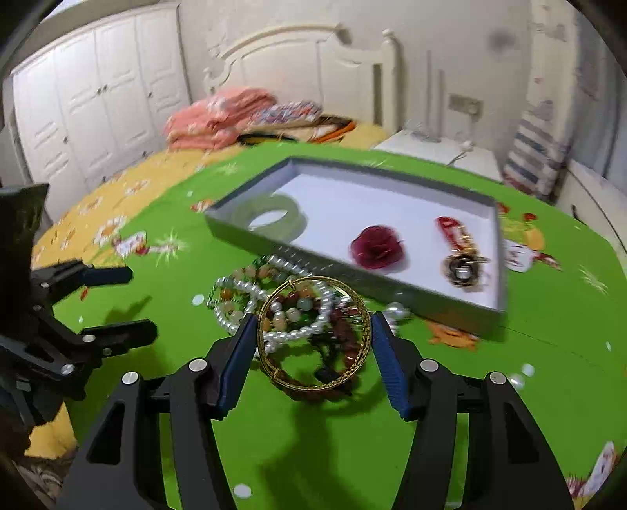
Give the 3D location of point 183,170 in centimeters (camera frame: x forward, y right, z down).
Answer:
(100.9, -65.1, -44.1)

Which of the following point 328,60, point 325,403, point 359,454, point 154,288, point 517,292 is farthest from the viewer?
point 328,60

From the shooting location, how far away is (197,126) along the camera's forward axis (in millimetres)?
1139

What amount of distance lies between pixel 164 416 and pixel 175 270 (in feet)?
0.512

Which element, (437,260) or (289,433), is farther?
(437,260)

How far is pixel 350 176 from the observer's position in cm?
31.1

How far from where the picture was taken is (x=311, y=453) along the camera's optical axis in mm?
106

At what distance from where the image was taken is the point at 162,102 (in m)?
1.562

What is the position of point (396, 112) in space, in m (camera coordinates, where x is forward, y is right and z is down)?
(1.039, 0.424, -0.767)

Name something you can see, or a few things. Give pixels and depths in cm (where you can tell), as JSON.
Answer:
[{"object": "grey tray", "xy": [251, 239], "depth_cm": 21.8}, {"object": "dark red flower", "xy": [376, 247], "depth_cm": 19.4}, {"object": "wardrobe", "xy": [90, 102]}, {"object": "thin gold bangle", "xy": [314, 386]}, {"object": "pale green jade bangle", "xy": [274, 217]}]

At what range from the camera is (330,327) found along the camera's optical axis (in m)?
0.158

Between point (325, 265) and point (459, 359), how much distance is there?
0.122 meters

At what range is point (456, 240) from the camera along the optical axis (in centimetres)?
20.5

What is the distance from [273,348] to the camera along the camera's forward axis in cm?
15.0

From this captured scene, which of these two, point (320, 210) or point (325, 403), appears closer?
point (325, 403)

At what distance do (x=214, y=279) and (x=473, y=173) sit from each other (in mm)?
881

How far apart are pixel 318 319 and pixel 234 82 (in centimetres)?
194.6

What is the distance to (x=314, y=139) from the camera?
0.967m
